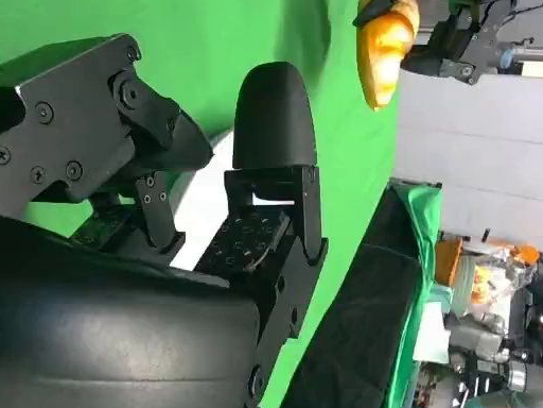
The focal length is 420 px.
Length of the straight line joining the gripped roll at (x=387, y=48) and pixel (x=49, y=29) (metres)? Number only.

0.279

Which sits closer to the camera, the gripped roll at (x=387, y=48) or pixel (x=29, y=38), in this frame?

pixel (x=29, y=38)

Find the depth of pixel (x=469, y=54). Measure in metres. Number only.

0.364

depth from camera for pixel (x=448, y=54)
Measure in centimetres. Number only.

36.9

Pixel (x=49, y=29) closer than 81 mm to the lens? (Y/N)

N

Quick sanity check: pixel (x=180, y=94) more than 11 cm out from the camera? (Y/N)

Y

